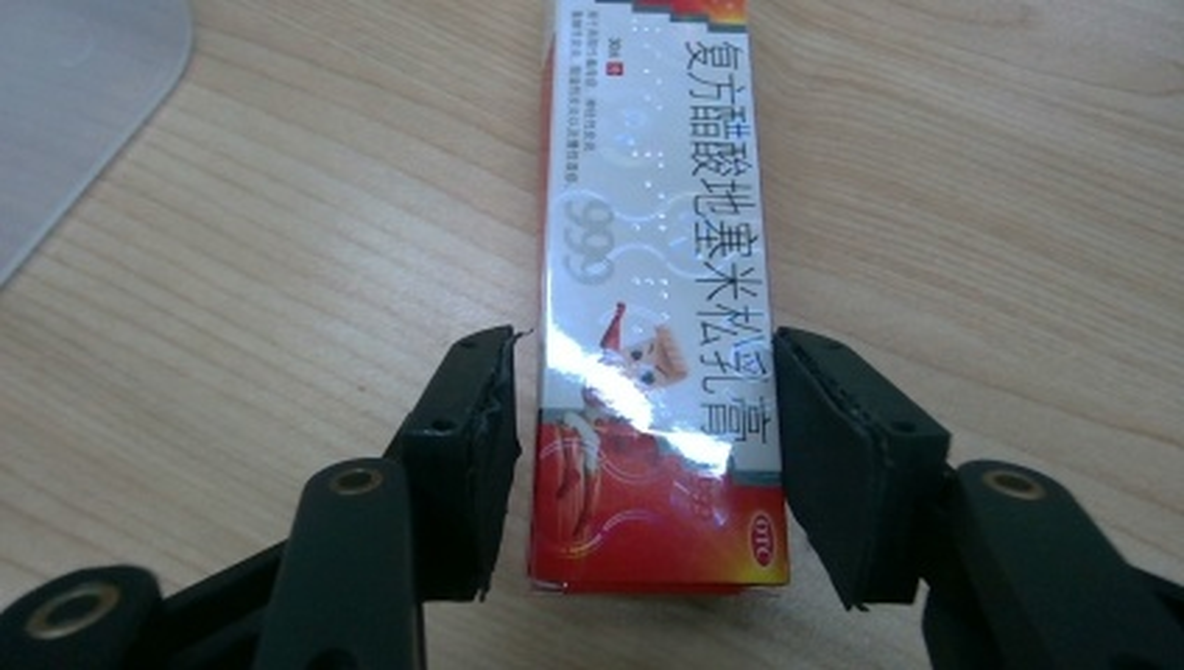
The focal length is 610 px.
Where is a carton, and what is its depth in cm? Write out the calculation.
Location: (660, 503)
Edge pixels: (543, 295), (766, 295)
Size in pixels = 766 − 543 = 223 px
Real size ≈ 3.4 cm
Distance = focal length × real size ÷ size in pixels = 610 × 3.4 ÷ 223 = 9.3 cm
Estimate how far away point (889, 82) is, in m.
0.152
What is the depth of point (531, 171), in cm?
14.1
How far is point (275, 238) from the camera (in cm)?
13.4
